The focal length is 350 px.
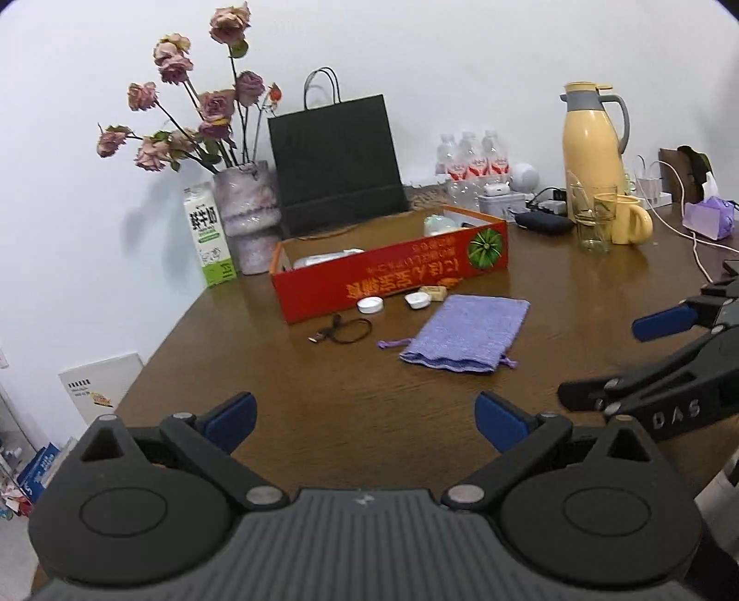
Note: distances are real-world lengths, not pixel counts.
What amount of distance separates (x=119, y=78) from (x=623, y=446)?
110.1 centimetres

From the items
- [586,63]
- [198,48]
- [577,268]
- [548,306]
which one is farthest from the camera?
[586,63]

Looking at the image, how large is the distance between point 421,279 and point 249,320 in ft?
0.835

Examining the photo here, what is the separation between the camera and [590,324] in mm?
294

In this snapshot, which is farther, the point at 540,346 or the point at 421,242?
the point at 421,242

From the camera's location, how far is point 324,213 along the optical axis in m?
0.703

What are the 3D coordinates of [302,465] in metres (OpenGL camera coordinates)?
(-0.044, -0.108, -0.217)

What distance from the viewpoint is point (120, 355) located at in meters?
0.866

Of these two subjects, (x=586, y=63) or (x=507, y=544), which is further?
(x=586, y=63)

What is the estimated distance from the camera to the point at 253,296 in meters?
0.594

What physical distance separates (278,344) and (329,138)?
0.467m

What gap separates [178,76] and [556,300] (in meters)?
0.688

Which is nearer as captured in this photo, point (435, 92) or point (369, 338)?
point (369, 338)

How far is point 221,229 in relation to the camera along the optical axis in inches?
27.64

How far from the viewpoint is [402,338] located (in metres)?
0.350

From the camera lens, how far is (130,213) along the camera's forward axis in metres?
0.731

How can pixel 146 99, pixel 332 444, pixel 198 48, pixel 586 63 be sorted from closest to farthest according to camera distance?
pixel 332 444, pixel 146 99, pixel 198 48, pixel 586 63

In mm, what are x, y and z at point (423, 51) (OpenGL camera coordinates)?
(141, 642, -675)

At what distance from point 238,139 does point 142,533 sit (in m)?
0.808

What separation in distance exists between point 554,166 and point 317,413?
0.944 meters

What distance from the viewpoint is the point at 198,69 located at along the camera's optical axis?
2.034ft

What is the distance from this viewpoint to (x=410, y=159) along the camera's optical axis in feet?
2.569

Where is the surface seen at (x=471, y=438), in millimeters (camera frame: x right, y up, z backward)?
(70, -86, -211)
